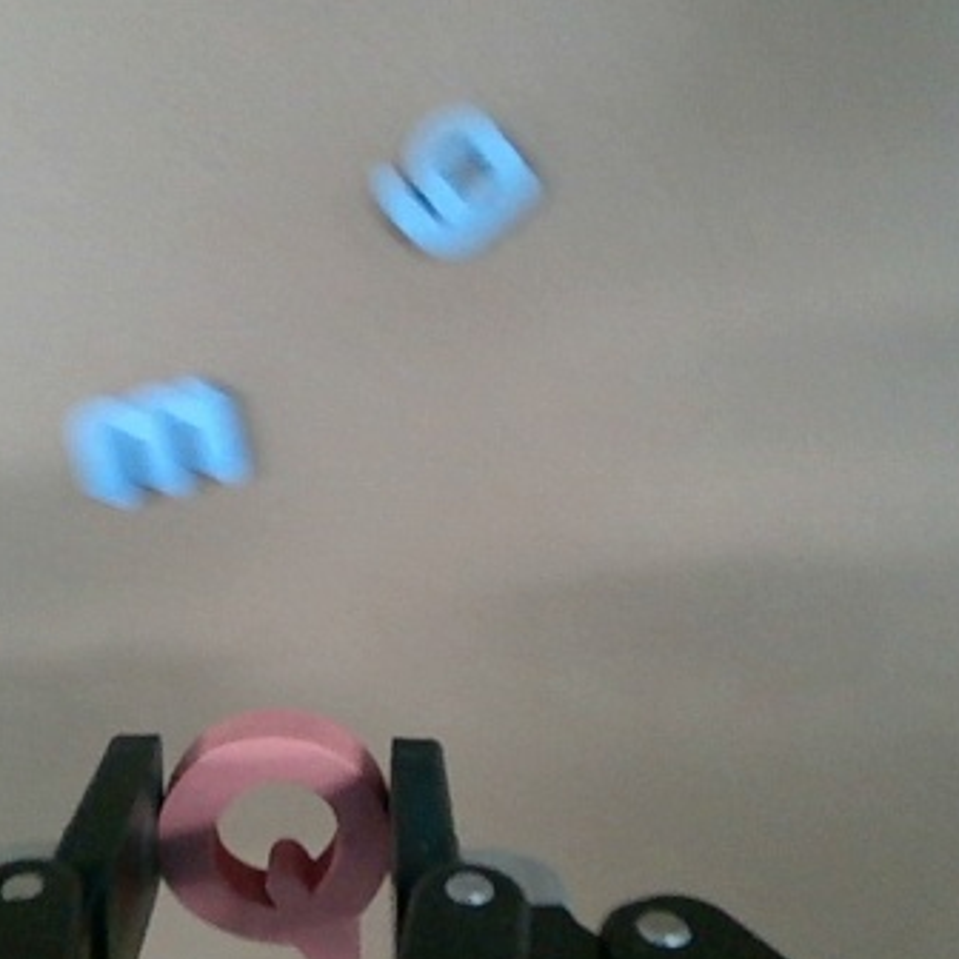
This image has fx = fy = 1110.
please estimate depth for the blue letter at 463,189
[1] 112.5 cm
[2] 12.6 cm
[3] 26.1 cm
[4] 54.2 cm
[3]
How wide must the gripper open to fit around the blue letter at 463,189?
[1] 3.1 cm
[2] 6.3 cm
[1]
